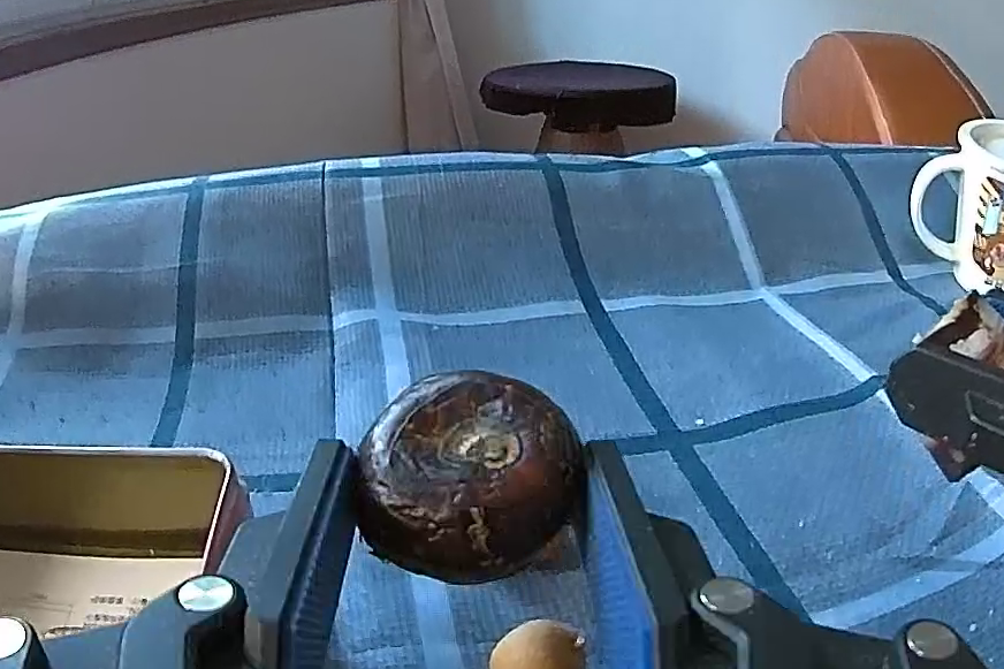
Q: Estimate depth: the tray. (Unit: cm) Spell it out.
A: twenty centimetres
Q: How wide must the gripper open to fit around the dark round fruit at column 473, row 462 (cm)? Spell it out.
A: four centimetres
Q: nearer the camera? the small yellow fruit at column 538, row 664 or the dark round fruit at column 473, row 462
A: the dark round fruit
